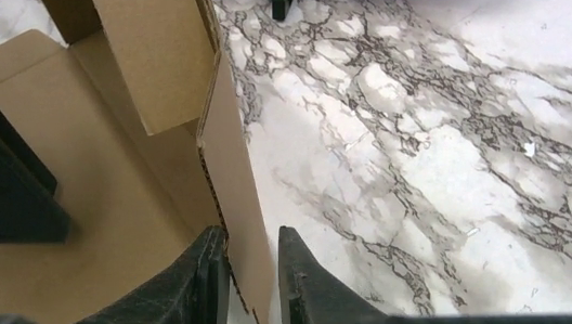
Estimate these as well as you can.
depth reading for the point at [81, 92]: 0.289m.
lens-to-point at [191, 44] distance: 0.137m.
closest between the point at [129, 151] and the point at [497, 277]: The point at [497, 277].
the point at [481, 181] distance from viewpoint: 0.233m.
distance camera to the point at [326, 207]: 0.233m.
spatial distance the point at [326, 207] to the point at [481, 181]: 0.077m.
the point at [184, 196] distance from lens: 0.242m.
